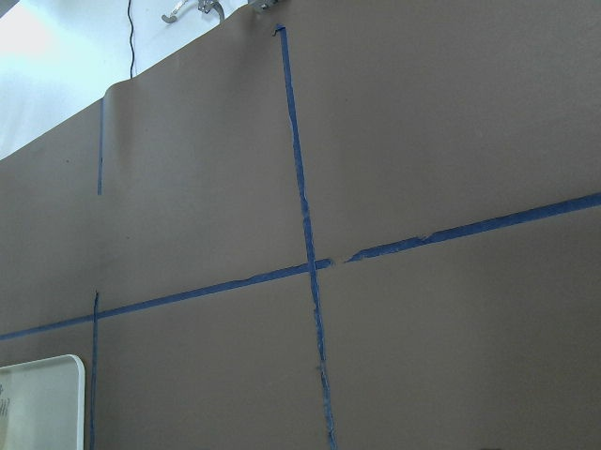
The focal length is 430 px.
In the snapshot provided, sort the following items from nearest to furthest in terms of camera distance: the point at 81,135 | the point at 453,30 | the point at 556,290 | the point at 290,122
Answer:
the point at 556,290 < the point at 453,30 < the point at 290,122 < the point at 81,135

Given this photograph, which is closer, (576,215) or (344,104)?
(576,215)

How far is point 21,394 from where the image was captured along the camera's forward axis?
2.458ft

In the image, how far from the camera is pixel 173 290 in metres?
0.603

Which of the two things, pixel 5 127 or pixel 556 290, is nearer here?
pixel 556 290

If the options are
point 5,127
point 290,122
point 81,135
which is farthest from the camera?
point 5,127

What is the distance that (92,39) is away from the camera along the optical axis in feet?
3.354

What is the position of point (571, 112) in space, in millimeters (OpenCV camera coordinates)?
(238, -98, 381)

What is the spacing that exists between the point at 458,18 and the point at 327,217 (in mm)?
253

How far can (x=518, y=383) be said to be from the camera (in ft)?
1.187

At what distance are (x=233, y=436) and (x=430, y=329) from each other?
26.5cm

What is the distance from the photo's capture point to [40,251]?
81.2 cm

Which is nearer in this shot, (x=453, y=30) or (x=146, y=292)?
(x=453, y=30)

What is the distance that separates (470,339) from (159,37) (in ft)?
2.666

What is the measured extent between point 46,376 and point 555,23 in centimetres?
85.5

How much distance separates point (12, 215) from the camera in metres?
0.900

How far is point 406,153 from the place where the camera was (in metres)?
0.458

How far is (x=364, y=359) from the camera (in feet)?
1.432

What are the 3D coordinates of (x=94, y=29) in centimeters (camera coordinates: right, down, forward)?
(-49.2, -46.1, 102.7)

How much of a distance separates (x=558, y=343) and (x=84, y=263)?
0.687m

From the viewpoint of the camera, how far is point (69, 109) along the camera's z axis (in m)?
1.014

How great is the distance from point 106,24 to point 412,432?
3.431 feet

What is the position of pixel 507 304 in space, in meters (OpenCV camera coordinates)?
(0.179, 0.071, 0.379)
